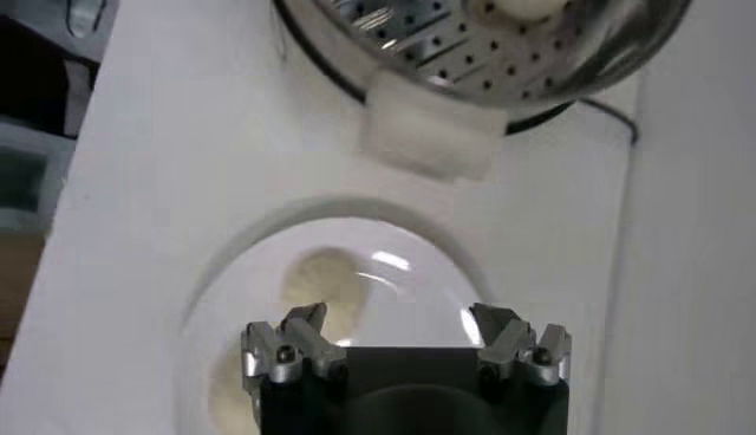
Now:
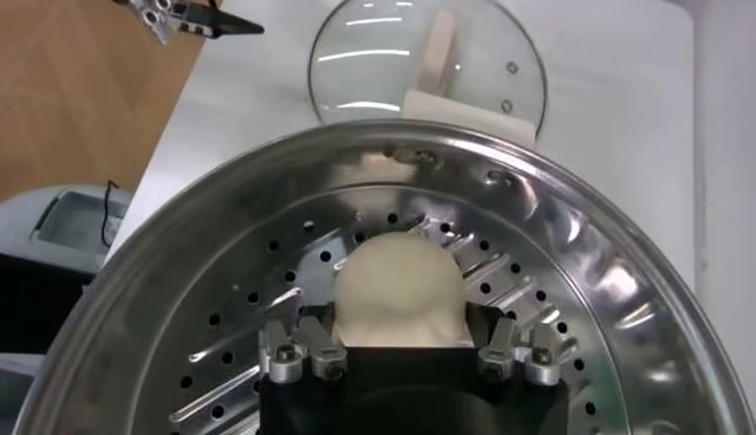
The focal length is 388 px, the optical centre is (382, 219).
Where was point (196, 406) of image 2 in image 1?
out of view
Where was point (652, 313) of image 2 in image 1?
out of view
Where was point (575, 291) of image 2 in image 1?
out of view
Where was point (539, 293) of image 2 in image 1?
out of view
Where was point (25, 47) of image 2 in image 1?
out of view
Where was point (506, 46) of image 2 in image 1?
out of view
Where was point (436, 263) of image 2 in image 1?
out of view
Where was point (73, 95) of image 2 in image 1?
out of view
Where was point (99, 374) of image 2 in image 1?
out of view
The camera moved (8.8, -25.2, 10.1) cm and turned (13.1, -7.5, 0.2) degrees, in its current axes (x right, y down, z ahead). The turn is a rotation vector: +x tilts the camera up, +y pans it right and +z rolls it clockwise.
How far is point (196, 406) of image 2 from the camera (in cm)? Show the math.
In image 1: out of view, so can't triangulate
Depth ≈ 21.4 cm
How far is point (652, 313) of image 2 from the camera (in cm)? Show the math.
In image 1: out of view, so can't triangulate
Depth ≈ 18.6 cm
